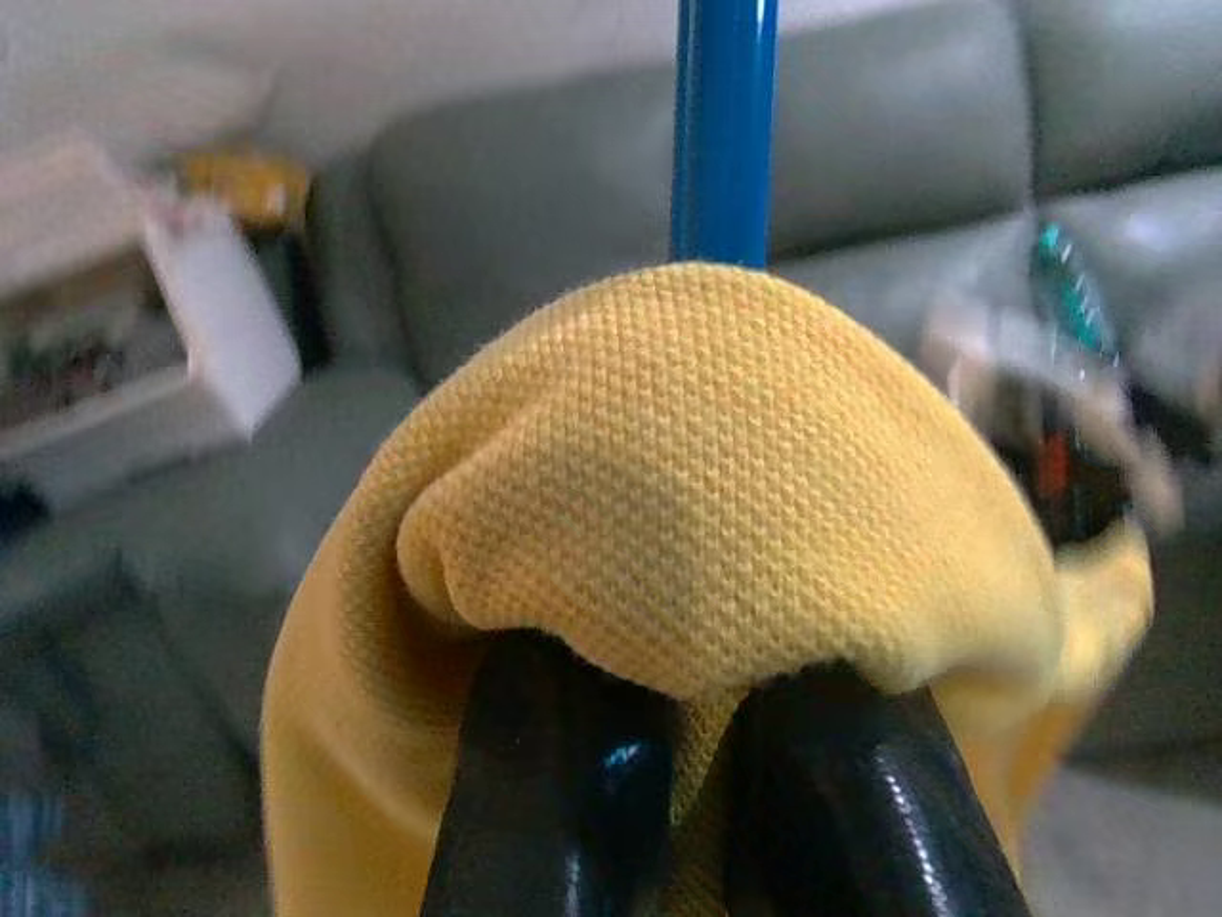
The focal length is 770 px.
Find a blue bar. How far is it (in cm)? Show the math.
Location: (728, 37)
Edges: (676, 130), (770, 133)
Size in the image = sqrt((770 - 676)^2 + (133 - 130)^2) = 94 px
Actual size ≈ 1.2 cm
Depth = focal length * actual size / size in the image = 770 * 1.2 / 94 = 9.8 cm
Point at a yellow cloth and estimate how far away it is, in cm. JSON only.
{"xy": [690, 476], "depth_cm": 5.9}
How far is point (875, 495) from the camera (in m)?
0.063
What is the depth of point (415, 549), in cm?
6.5
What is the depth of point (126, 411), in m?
0.916
